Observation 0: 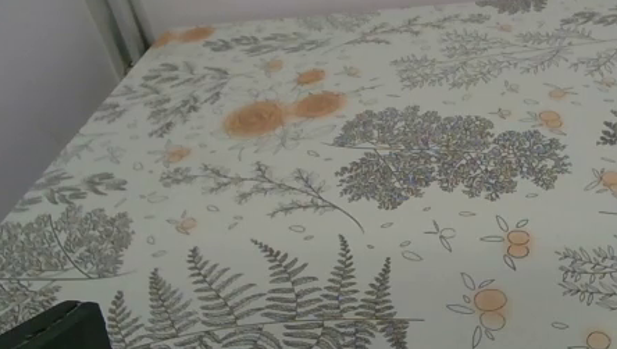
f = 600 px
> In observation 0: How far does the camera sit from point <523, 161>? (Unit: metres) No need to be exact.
0.30 m
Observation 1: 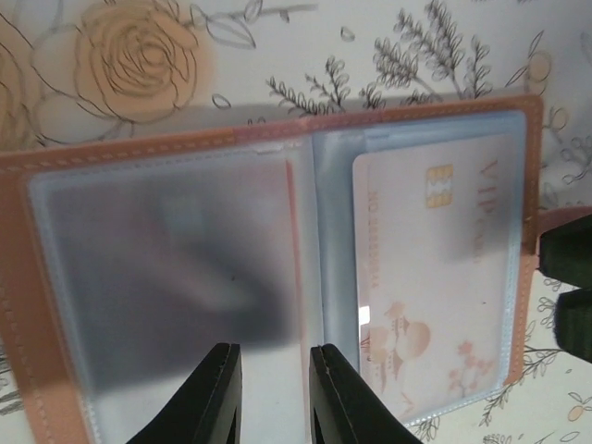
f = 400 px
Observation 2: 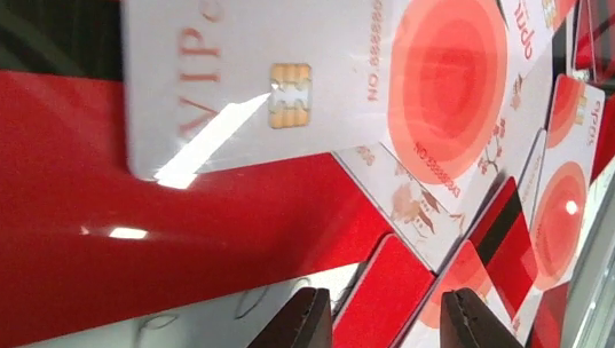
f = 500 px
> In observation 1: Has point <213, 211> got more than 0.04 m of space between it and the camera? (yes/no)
Yes
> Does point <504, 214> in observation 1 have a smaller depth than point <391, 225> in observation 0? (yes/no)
Yes
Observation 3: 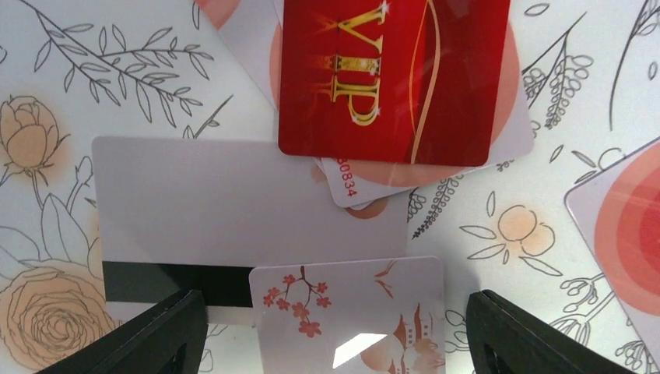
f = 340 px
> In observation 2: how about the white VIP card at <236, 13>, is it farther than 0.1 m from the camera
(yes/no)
No
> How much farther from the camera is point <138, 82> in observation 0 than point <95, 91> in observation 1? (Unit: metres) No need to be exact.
0.37 m
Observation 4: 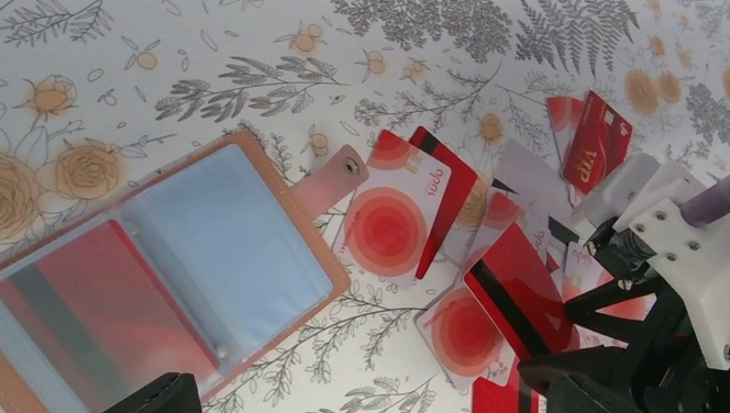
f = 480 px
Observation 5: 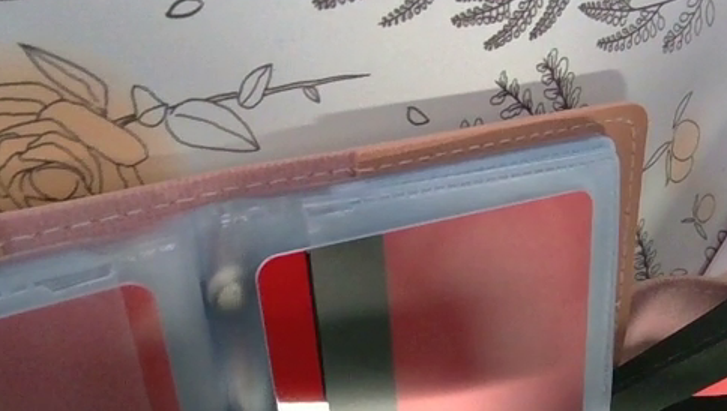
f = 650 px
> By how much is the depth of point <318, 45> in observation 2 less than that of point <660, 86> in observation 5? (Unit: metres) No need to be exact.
0.03 m
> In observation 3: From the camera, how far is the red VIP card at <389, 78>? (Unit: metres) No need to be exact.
0.08 m
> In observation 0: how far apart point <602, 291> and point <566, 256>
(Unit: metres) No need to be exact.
0.02 m
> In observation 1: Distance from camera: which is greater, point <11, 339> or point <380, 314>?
Point <380, 314>
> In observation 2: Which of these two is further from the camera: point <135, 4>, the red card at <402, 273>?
The red card at <402, 273>
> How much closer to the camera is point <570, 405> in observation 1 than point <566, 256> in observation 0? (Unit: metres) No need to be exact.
0.07 m
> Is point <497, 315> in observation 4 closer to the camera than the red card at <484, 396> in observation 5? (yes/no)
No
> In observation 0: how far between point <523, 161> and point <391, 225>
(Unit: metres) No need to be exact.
0.08 m
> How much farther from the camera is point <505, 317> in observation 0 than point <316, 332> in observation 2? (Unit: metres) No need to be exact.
0.15 m
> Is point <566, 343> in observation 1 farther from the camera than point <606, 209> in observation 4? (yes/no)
No
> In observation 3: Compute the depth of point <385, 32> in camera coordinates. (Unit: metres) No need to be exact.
0.08 m
